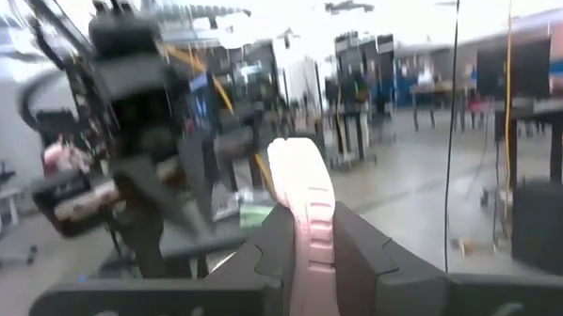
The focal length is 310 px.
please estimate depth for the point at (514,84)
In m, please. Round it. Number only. 2.7
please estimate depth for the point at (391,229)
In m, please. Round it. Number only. 3.2
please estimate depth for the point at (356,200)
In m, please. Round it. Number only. 4.2
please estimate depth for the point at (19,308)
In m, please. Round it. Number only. 2.5
